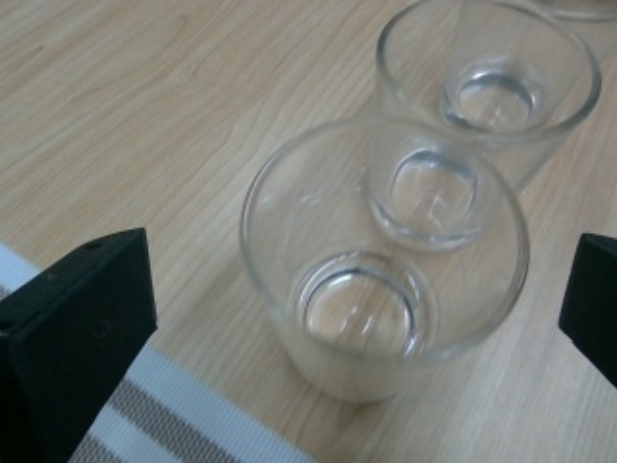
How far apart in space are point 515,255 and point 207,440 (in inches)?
5.10

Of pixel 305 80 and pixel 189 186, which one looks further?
pixel 305 80

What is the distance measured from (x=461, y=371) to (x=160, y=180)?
0.17m

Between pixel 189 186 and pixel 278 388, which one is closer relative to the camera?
pixel 278 388

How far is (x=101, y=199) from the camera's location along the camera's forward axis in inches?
8.56

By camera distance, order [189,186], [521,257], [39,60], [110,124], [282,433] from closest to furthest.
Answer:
[521,257]
[282,433]
[189,186]
[110,124]
[39,60]

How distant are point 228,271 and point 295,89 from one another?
12.3cm

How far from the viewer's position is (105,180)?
0.733 ft

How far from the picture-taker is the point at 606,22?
278 mm

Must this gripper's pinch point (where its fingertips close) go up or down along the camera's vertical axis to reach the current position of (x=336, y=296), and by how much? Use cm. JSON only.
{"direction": "down", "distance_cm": 2.1}

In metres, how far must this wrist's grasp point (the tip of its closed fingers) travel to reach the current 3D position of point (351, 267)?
0.07

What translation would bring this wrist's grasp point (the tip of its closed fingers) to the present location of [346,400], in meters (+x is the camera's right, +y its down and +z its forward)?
(0.002, 0.058, 0.049)

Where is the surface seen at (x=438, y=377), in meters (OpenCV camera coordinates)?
(0.053, 0.059, 0.169)

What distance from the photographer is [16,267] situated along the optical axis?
0.20m

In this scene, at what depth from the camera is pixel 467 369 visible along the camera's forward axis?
0.558 ft

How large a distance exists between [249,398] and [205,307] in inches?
1.74

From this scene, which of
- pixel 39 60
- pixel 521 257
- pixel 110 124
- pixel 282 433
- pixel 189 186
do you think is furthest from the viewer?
pixel 39 60

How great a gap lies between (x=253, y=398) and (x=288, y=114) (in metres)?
0.15

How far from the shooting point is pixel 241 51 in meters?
0.27

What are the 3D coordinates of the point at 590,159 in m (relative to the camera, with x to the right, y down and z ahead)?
(0.153, -0.039, 0.222)

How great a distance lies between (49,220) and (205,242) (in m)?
0.08

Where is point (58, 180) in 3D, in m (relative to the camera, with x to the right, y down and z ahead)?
(-0.132, -0.027, 0.224)

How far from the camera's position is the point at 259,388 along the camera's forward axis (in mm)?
169

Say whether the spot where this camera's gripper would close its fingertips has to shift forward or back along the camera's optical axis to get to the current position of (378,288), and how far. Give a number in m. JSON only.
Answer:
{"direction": "forward", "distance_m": 0.071}

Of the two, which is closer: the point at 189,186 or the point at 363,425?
the point at 363,425

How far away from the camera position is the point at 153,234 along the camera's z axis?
0.21m

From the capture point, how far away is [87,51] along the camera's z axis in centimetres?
27.7
